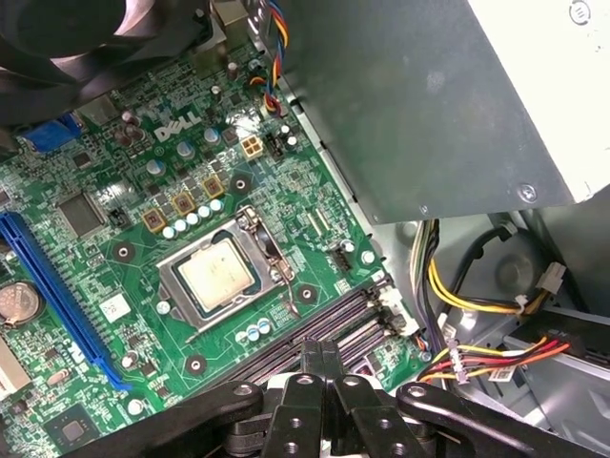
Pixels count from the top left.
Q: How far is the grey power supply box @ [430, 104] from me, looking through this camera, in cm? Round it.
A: 12
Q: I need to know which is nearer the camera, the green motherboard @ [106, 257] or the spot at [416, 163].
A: spot at [416, 163]
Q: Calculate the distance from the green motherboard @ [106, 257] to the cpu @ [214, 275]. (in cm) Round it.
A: 6
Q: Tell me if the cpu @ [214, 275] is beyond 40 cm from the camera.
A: no
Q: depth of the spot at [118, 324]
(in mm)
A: 207
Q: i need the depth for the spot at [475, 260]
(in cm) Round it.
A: 26
